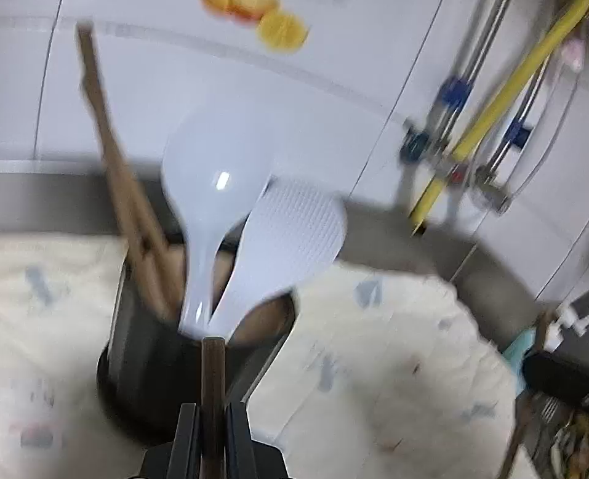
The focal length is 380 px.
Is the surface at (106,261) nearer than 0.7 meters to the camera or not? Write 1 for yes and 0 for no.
1

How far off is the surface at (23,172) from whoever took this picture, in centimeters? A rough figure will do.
Maybe 23 centimeters.

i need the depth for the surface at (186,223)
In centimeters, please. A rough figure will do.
24 centimeters from the camera.

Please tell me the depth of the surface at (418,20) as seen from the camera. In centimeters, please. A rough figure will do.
Approximately 34 centimeters.

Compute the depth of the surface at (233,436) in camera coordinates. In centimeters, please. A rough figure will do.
Roughly 9 centimeters.

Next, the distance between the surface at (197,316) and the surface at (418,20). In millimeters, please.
My estimate is 363 millimeters.

